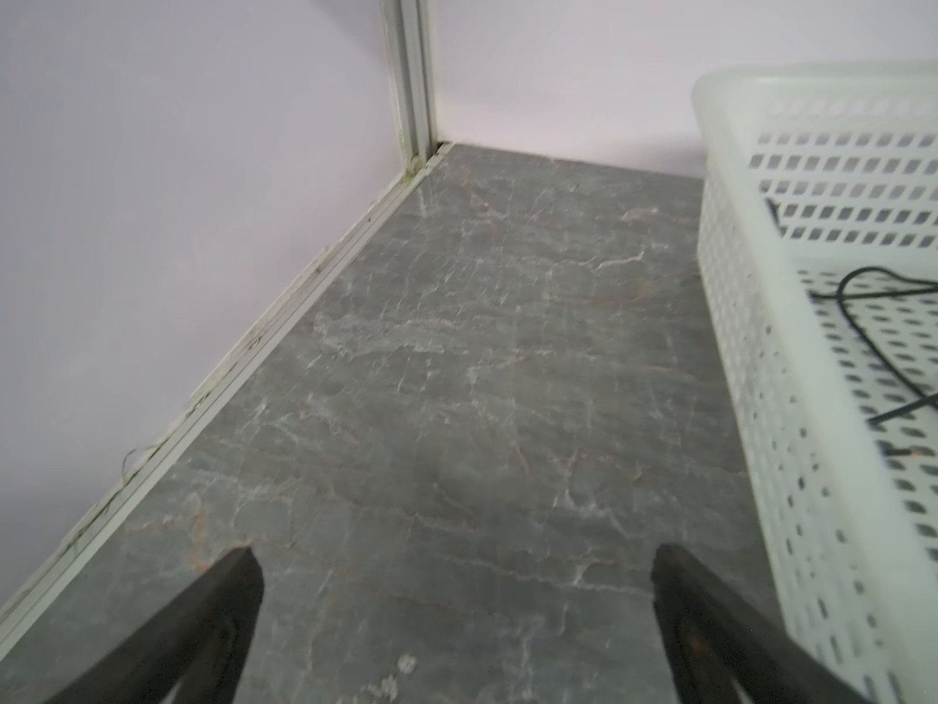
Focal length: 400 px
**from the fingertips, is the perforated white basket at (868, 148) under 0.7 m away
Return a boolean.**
True

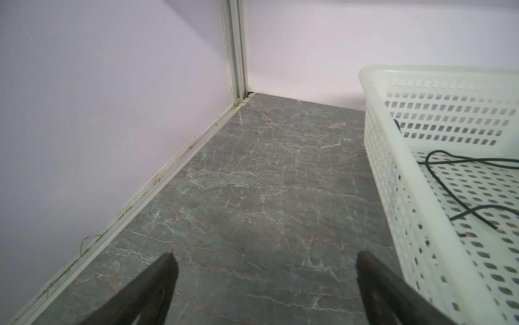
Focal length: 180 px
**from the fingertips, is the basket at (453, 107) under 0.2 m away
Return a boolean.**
False

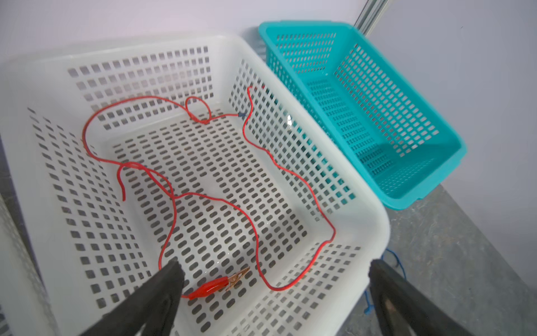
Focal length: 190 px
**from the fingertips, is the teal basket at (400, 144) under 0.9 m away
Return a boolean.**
True

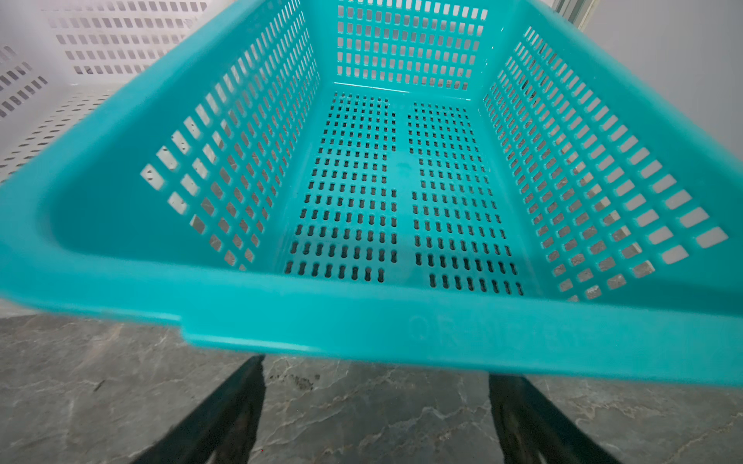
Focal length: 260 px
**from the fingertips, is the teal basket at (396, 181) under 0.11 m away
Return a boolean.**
False

